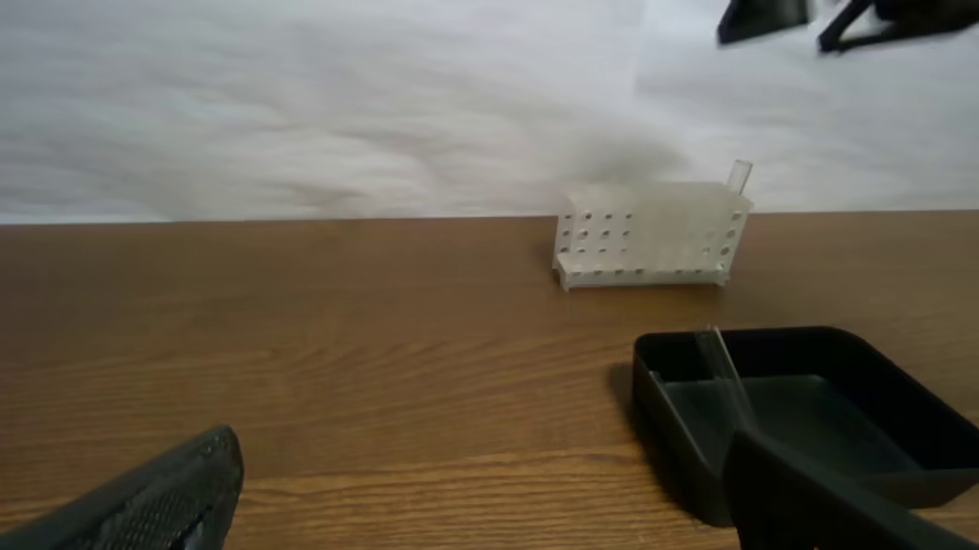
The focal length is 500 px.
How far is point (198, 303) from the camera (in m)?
0.451
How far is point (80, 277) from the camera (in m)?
0.483
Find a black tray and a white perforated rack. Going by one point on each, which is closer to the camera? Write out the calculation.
Black tray: at (842, 405), depth ≈ 36.8 cm
White perforated rack: at (650, 234), depth ≈ 48.5 cm
Comparison: 36.8 < 48.5
Answer: black tray
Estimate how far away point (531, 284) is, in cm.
50.6
